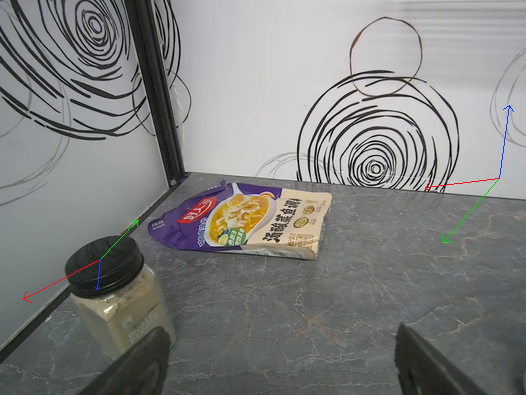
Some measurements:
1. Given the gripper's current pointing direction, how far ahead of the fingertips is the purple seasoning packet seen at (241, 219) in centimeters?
23.1
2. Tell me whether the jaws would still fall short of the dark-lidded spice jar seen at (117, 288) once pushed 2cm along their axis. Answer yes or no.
Yes
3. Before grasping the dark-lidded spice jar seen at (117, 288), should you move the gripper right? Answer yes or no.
No
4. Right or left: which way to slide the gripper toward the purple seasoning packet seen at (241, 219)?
left
